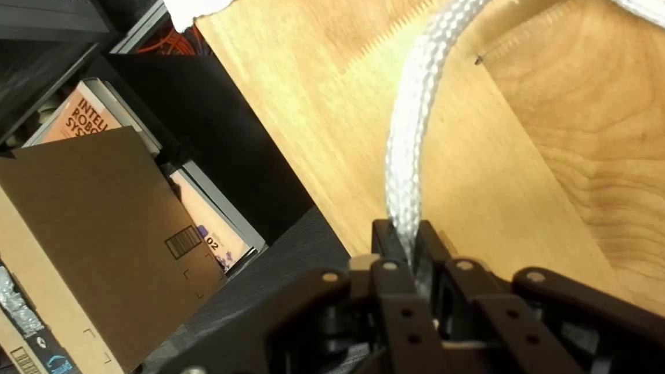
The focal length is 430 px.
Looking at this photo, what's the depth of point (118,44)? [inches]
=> ~46.7 in.
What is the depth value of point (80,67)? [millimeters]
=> ~1223 mm.
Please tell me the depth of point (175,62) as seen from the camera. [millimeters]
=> ~986 mm.
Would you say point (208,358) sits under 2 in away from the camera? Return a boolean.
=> False
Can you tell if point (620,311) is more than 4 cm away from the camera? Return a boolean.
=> True
